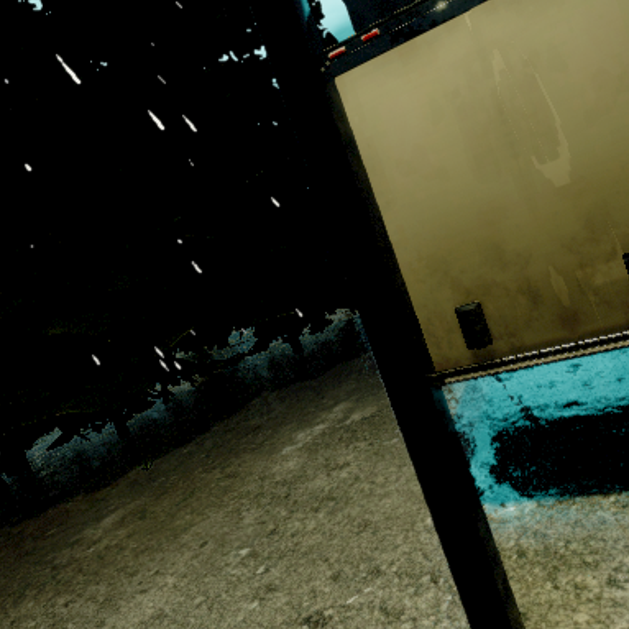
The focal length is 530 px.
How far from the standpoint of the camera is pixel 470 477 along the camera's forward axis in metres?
2.30

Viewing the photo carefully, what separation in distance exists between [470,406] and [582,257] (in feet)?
10.5

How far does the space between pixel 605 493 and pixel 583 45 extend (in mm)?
3019

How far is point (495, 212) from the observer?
3416 mm

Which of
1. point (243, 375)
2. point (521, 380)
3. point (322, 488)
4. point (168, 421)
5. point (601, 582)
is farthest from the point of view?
point (243, 375)

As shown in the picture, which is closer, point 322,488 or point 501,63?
point 501,63

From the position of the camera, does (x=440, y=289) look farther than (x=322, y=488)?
No

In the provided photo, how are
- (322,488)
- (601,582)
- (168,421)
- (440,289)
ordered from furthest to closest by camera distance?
(168,421) > (322,488) > (440,289) > (601,582)

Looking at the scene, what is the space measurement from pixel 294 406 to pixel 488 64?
656cm

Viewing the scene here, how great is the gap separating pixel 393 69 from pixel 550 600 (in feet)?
11.2

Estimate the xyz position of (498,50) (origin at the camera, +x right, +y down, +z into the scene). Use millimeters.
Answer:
(1160, -1667, 3148)

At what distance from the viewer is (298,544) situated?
4664 millimetres

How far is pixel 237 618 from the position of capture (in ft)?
13.2

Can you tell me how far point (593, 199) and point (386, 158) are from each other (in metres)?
1.37

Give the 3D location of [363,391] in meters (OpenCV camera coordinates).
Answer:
(0.78, 1.17, 8.21)

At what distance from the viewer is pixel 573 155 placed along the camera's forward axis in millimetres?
3134

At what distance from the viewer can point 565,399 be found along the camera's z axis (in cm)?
539

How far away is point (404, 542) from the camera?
4110 millimetres

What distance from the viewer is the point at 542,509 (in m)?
3.85

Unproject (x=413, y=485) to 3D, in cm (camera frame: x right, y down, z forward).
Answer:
(91, 154, 489)

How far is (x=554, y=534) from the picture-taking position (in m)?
3.56

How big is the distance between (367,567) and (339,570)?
23 cm

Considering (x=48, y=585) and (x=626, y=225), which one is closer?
(x=626, y=225)
